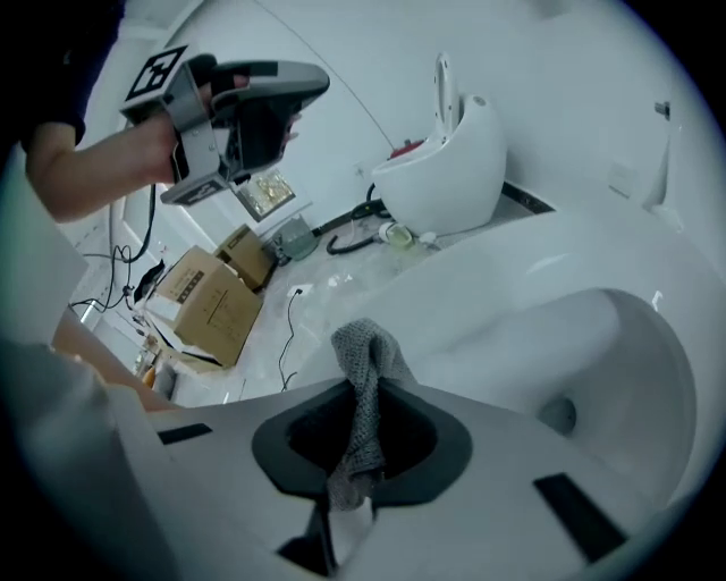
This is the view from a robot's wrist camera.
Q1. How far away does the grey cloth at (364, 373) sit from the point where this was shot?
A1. 9.5 cm

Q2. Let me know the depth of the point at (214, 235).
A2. 204.1 cm

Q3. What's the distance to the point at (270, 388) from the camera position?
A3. 76.1 cm

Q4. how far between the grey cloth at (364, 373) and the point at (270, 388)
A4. 94.7 cm

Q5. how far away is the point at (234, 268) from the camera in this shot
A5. 143.2 cm

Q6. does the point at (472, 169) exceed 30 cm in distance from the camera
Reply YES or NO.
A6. YES

